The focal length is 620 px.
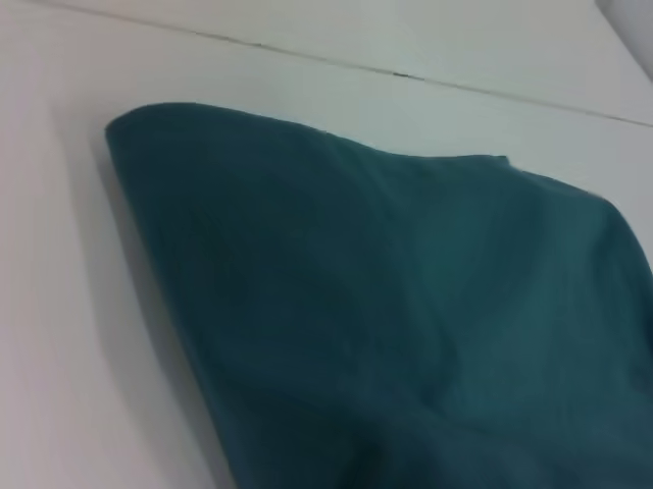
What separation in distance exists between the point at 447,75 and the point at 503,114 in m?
0.05

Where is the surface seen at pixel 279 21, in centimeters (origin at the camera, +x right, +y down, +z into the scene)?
(-2.4, -13.3, 36.6)

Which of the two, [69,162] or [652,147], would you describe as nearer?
[69,162]

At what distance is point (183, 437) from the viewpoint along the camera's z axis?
0.20 meters

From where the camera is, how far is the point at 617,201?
49.4 centimetres

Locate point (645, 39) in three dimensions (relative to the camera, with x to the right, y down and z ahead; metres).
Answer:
(0.389, -0.252, 0.751)

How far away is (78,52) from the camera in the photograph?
26.7 cm

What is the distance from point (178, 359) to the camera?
8.54 inches

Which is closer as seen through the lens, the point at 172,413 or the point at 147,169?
the point at 172,413

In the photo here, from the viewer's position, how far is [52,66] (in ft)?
0.84

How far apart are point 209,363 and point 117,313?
36 mm

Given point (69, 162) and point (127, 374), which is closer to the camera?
point (127, 374)

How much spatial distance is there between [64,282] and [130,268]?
0.02 meters

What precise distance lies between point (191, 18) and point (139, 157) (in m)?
0.12

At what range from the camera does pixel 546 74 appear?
556 millimetres

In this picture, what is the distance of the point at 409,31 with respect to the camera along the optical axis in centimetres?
45.4

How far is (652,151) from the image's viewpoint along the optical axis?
23.78 inches

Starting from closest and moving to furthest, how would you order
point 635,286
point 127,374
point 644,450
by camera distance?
point 127,374
point 644,450
point 635,286

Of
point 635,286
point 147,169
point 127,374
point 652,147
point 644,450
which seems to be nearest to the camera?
point 127,374

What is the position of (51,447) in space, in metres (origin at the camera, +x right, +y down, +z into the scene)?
(-0.077, 0.057, 0.181)

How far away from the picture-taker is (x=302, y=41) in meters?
0.37

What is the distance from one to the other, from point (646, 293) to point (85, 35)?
0.36 metres

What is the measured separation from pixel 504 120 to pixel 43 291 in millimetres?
358
